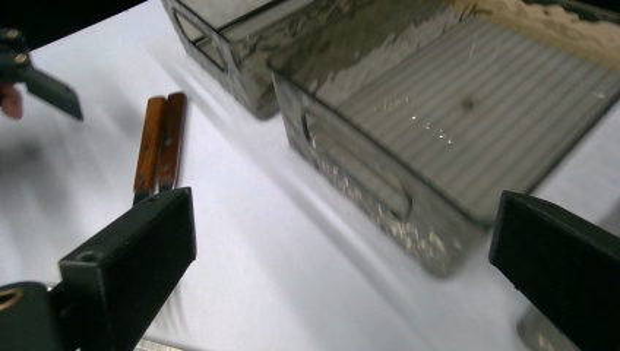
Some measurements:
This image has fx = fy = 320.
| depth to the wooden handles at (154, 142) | 26 centimeters |
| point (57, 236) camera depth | 23 centimeters |
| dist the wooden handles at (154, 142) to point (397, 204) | 20 centimeters |
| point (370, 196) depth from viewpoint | 19 centimeters |
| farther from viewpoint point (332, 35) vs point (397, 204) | point (332, 35) |
